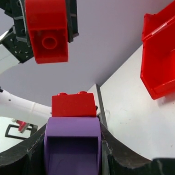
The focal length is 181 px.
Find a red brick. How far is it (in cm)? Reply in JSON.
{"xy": [47, 30], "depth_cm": 15.2}
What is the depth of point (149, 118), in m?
0.467
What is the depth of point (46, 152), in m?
0.101
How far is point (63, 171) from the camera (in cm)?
10.1
